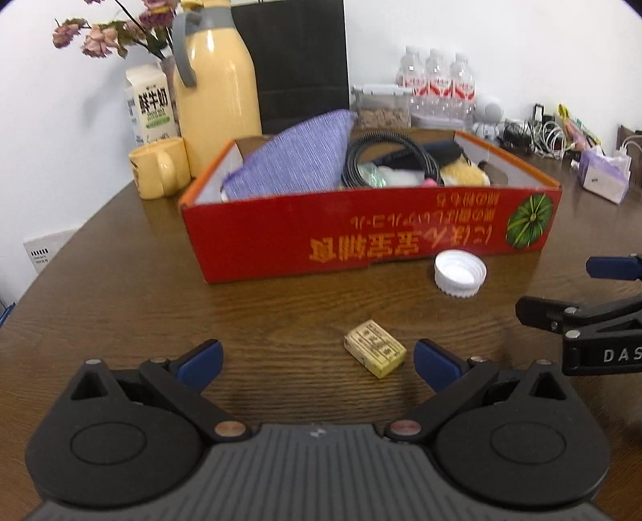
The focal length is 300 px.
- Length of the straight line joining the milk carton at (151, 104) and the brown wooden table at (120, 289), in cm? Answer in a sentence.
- The actual distance between the milk carton at (151, 104) and the brown wooden table at (120, 289) is close to 40.5 cm.
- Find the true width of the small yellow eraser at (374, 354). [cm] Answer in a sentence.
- For the small yellow eraser at (374, 354), the width is 2.4 cm.
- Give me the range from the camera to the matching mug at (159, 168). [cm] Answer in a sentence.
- Seen from the camera, the matching mug at (159, 168) lies at a depth of 36.3 cm.
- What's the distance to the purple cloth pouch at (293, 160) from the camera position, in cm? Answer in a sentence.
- Along the camera's viewing axis, the purple cloth pouch at (293, 160) is 22.6 cm out.
